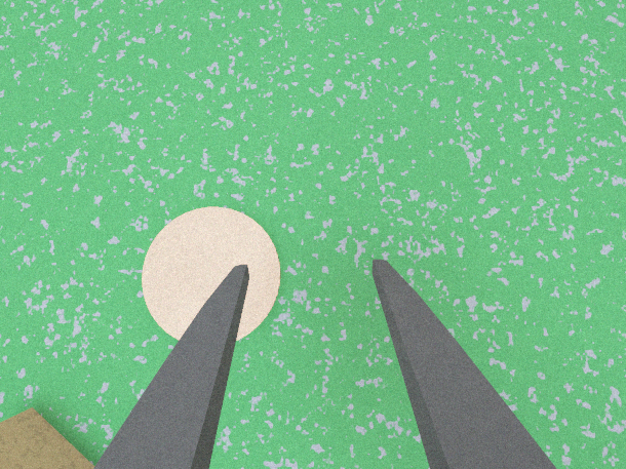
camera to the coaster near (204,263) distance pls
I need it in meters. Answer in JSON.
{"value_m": 0.210}

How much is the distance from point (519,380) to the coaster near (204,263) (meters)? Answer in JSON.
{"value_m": 0.216}

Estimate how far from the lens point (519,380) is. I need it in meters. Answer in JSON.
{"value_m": 0.205}

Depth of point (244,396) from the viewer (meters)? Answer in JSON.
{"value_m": 0.203}

